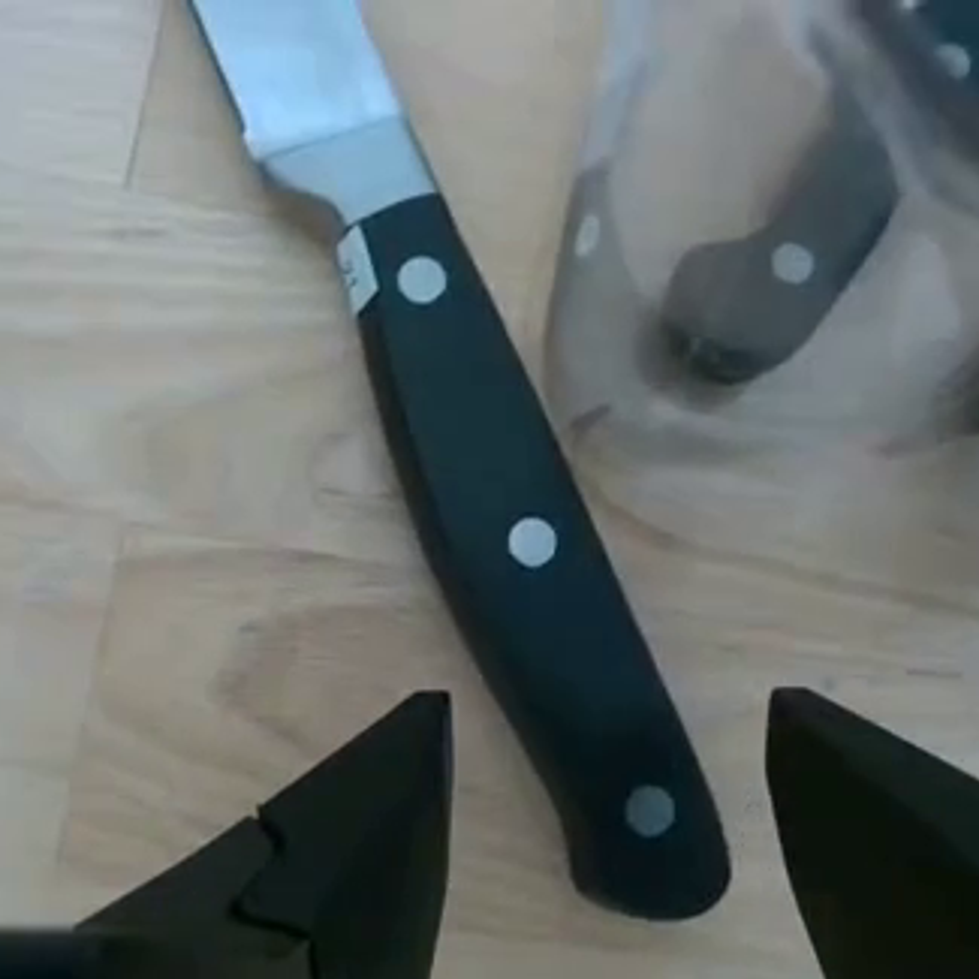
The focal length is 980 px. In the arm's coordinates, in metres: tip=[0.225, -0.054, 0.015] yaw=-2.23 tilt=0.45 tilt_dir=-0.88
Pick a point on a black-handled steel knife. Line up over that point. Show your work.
Black-handled steel knife: pixel (522, 543)
Going straight down, the gripper lands at: (579, 712)
Gap right in the image ≈ -0.007 m
Gap up in the image ≈ 0.022 m
Image right, in the arm's axes = (cos(yaw), sin(yaw)) = (cos(-2.23), sin(-2.23)) = (-0.612, -0.790)
Image up, in the arm's axes = (-sin(yaw), cos(yaw)) = (0.790, -0.612)
Move = gap right × image right + gap up × image up = -0.007 × (-0.612, -0.790) + 0.022 × (0.790, -0.612) = (0.022, -0.008) m
Goal = tip + move = (0.225, -0.054) + (0.022, -0.008) = (0.247, -0.062) m
Length of the move = √(0.022² + (-0.008)²) = 0.023 m
Lined up to begin with (within 0.02 m)? 0.023 ≥ 0.02, so no
